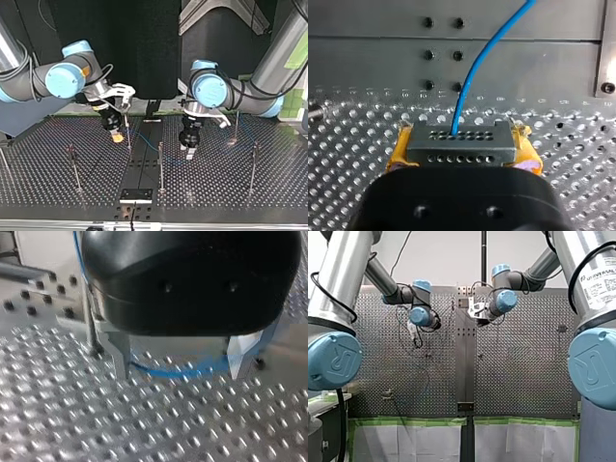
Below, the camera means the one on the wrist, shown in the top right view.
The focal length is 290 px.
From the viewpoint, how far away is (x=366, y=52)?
30.7cm

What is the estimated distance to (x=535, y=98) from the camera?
28.6 centimetres

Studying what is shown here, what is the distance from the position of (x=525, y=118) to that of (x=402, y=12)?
0.163 meters

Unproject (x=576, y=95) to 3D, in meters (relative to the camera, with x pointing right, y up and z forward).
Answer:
(0.109, 0.019, 0.278)

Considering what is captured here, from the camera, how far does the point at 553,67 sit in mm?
277

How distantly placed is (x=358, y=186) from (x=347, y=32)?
0.173 m

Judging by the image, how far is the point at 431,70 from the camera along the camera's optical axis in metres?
0.298

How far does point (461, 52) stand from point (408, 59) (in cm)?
5.6

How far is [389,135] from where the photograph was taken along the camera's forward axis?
0.321 m

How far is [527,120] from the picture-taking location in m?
0.292

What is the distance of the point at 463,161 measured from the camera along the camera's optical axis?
0.371ft

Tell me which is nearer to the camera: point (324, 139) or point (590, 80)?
point (590, 80)

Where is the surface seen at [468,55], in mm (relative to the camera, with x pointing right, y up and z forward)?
(6, 59, 288)

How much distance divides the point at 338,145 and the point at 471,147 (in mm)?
268

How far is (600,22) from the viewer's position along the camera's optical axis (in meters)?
0.263

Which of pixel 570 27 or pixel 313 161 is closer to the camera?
pixel 570 27

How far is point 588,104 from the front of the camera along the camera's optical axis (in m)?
0.278

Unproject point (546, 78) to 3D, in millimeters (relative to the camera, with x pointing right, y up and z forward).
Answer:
(81, 36, 280)

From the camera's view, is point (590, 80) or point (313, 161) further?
point (313, 161)

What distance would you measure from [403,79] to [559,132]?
168mm

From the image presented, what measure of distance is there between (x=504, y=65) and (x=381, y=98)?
13.5 cm
